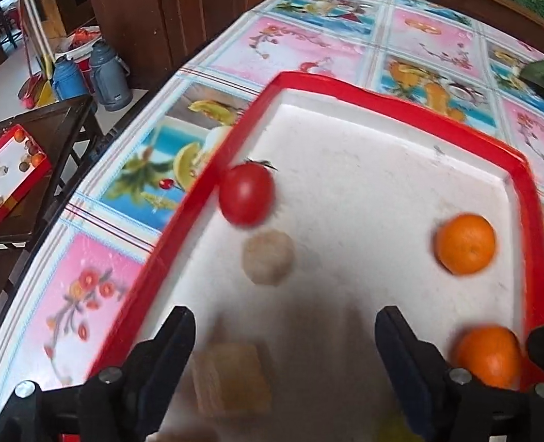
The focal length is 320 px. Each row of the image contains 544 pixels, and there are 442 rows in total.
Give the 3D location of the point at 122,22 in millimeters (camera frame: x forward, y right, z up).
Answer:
(1111, -681, 895)

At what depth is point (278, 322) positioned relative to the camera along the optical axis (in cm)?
14.6

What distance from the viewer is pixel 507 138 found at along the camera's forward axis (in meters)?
0.227

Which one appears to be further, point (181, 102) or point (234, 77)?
point (234, 77)

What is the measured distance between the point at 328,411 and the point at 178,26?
1.434m

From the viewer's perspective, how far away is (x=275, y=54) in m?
0.267

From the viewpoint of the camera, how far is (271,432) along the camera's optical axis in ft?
0.385

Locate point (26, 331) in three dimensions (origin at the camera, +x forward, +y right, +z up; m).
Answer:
(0.130, -0.138, -0.060)

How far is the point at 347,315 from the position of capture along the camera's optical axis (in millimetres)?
147

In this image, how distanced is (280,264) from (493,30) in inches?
19.65

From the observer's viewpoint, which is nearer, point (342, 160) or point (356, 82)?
point (342, 160)

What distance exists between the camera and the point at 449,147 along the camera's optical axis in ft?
0.658

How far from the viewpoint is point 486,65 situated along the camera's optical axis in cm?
30.3

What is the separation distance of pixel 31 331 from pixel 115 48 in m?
1.568

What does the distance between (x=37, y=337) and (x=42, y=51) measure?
1.952 metres

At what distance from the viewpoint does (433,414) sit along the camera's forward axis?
0.060m

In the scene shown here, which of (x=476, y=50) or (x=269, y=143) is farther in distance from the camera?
(x=476, y=50)

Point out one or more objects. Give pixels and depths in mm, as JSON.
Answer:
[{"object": "red tray", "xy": [530, 202], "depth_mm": 161}]
